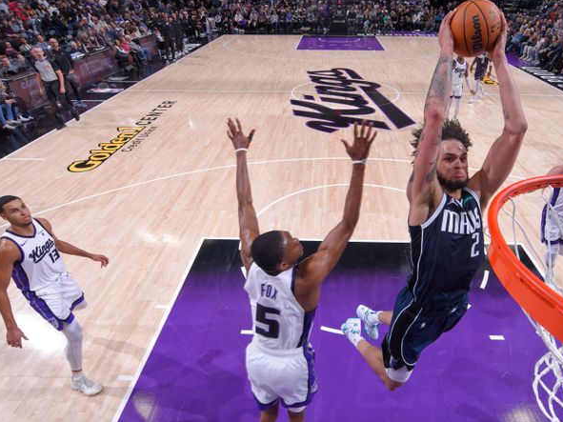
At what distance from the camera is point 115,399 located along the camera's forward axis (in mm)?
3643

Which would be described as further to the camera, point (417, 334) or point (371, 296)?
point (371, 296)

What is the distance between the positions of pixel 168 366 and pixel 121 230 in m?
2.71

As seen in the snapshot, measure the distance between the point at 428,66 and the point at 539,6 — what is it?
1335 cm

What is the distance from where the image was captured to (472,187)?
2.58 metres

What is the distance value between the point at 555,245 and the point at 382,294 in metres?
1.80

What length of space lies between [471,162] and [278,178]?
358 cm

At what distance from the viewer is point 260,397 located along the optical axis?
2575mm

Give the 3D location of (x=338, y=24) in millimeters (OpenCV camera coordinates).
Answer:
(3292, -10601, 24015)

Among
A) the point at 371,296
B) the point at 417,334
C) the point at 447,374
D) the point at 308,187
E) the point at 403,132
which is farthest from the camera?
the point at 403,132

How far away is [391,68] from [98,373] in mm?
14525

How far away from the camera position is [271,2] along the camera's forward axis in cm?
2613

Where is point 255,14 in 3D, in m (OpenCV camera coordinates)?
(-1.42, -11.27, 24.69)

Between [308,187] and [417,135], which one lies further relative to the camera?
[308,187]

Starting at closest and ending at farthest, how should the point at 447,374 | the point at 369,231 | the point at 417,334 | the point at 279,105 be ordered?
1. the point at 417,334
2. the point at 447,374
3. the point at 369,231
4. the point at 279,105

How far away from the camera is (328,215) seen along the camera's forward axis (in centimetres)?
611

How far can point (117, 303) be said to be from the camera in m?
4.71

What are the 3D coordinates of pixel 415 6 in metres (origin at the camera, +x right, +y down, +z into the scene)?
(8.43, -12.80, 26.06)

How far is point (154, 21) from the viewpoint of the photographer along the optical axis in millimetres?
19806

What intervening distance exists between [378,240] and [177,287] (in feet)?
8.46

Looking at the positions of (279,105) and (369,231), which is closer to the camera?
(369,231)

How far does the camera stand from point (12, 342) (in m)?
3.12

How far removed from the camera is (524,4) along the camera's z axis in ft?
79.4
